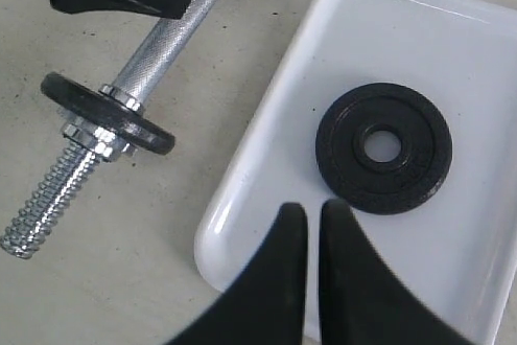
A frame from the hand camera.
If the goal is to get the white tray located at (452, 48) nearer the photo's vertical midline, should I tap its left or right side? right
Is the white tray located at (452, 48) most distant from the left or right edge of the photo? left
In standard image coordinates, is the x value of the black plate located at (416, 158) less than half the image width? no
